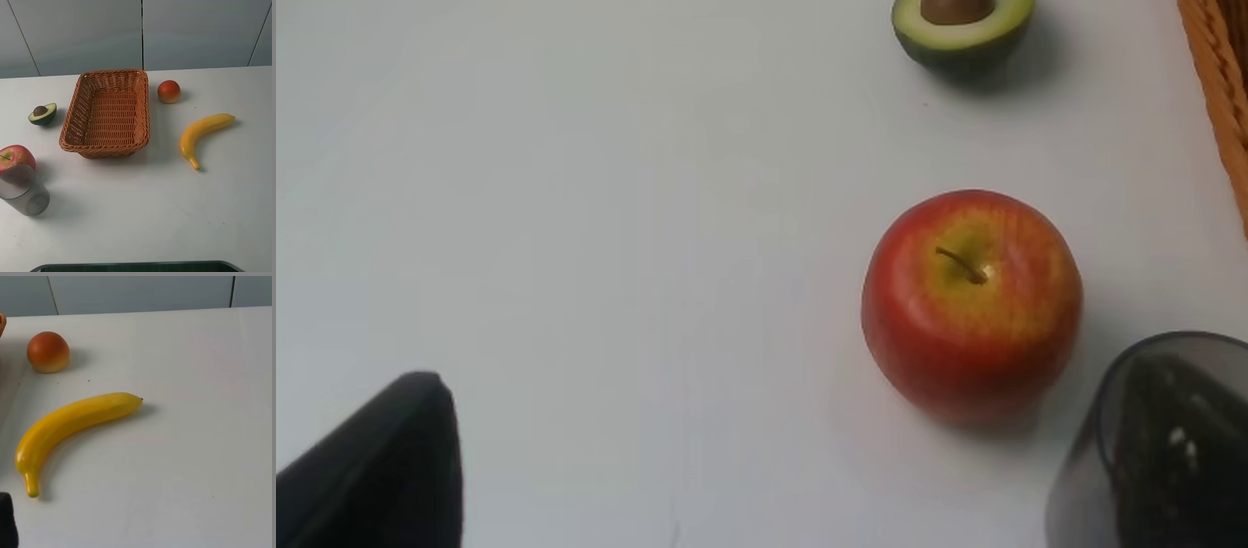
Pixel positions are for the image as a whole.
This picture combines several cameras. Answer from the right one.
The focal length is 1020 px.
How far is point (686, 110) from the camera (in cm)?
48.4
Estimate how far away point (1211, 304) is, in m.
0.42
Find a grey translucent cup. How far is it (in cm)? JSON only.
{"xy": [1177, 448], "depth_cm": 9.6}
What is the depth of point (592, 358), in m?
0.41
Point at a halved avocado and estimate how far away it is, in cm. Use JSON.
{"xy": [964, 9], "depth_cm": 47.1}
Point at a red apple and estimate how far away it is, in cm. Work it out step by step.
Location: (970, 304)
Edge pixels: (891, 223), (1051, 384)
Apparent size = sqrt((1051 - 891)^2 + (384 - 223)^2) = 227 px
Actual size ≈ 7.6 cm
Distance from the camera = focal length * actual size / apparent size = 1020 * 7.6 / 227 = 34.1 cm
